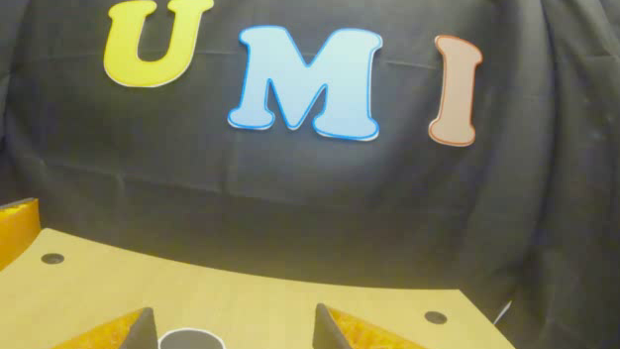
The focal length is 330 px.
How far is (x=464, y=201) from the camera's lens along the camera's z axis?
720mm

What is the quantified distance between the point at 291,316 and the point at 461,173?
52.7 centimetres

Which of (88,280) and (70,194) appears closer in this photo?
(88,280)

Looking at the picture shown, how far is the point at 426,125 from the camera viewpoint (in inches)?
27.13

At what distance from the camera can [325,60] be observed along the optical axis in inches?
27.09

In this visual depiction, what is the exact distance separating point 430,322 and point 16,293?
0.745 meters

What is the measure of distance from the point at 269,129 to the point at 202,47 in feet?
0.961

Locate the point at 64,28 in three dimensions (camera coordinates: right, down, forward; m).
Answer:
(-0.705, -0.526, 0.652)

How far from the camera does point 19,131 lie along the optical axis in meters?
0.655

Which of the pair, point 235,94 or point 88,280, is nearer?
point 88,280

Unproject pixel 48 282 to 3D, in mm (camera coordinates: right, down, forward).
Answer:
(-439, 215, 380)

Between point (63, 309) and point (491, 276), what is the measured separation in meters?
0.980

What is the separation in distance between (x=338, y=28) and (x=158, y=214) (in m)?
0.674

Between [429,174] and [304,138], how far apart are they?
0.996ft

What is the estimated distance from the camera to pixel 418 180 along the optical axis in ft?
2.313

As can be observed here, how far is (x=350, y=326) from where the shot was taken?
0.405ft

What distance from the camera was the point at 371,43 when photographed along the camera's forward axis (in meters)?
0.684

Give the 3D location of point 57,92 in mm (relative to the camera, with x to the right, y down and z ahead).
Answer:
(-693, -277, 663)

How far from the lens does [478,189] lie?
2.356ft

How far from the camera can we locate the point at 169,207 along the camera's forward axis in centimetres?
70.3

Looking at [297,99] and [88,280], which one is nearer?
[88,280]
